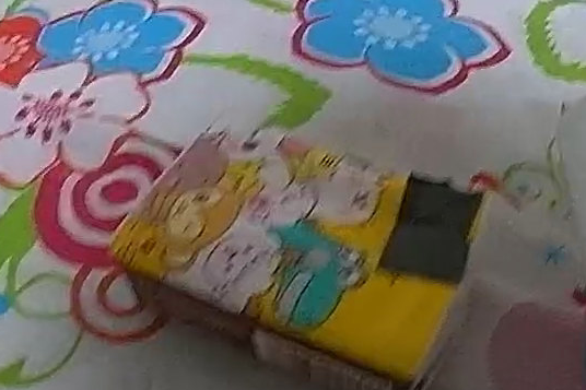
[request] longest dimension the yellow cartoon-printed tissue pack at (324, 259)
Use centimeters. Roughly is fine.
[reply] 8 cm or so.
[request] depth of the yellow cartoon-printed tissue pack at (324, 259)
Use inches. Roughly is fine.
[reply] The depth is 6 in.
